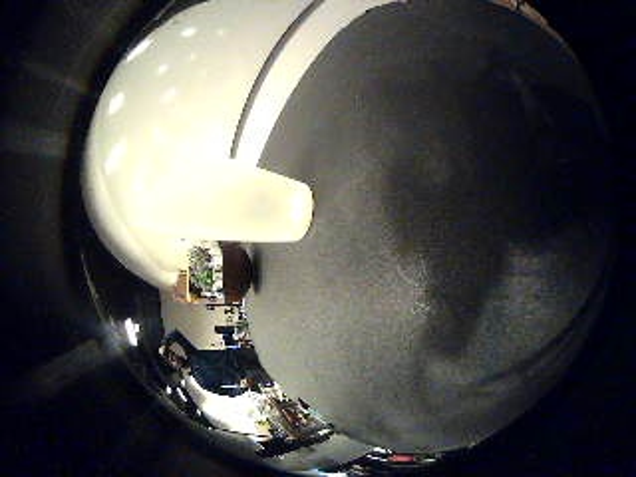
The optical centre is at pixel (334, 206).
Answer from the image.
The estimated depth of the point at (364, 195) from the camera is 12 cm.
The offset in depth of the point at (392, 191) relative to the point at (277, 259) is -13 cm.
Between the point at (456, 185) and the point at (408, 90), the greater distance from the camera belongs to the point at (408, 90).
